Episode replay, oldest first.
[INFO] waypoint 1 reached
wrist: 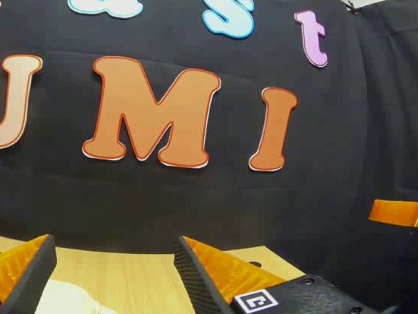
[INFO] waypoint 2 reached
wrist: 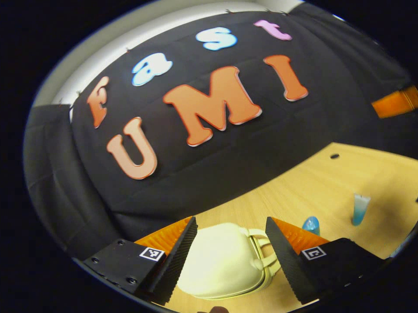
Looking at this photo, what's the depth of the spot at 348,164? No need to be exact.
From the look of it, the spot at 348,164 is 386 millimetres from the camera.
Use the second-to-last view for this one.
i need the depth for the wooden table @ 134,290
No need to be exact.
The estimated depth of the wooden table @ 134,290 from the camera is 626 millimetres.
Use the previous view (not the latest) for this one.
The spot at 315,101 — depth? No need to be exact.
The spot at 315,101 is at a depth of 913 millimetres.
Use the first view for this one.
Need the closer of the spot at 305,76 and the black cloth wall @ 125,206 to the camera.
When the spot at 305,76 and the black cloth wall @ 125,206 are compared by distance to the camera, the closer is the black cloth wall @ 125,206.
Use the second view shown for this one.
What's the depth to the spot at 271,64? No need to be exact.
The spot at 271,64 sits 502 millimetres from the camera.
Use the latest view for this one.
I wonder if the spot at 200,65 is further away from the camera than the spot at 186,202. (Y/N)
N
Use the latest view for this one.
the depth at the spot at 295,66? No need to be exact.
The camera's distance to the spot at 295,66 comes out to 486 millimetres.
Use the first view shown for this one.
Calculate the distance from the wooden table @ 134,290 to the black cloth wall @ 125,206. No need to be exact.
The Euclidean distance from the wooden table @ 134,290 to the black cloth wall @ 125,206 measures 312 millimetres.
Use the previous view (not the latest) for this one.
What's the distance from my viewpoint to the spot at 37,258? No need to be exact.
The depth of the spot at 37,258 is 93 millimetres.
